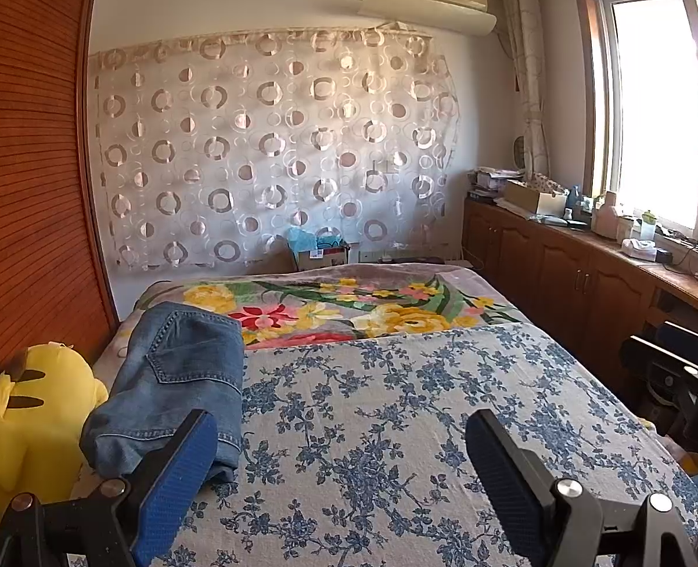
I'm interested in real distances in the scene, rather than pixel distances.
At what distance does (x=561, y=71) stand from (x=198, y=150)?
2205 millimetres

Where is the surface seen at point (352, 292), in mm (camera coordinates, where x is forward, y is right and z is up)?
(1353, 12, -35)

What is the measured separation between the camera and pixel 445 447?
1.060 ft

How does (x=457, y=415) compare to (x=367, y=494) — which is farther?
(x=457, y=415)

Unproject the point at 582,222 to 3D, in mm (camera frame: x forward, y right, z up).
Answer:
(1604, 1240, 357)

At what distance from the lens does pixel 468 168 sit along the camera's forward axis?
220.2cm

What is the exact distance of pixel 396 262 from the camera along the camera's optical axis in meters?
2.28

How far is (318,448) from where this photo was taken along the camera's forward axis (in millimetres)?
327

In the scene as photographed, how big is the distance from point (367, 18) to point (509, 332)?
2.08 meters

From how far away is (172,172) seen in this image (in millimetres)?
1824

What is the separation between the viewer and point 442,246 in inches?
92.03

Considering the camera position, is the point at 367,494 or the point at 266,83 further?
the point at 266,83

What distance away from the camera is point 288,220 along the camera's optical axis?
211.5 cm

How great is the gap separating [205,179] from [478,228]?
1693 mm

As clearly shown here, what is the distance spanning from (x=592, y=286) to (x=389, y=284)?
91.1cm

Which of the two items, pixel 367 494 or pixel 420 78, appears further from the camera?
pixel 420 78

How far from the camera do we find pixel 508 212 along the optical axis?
1885 mm
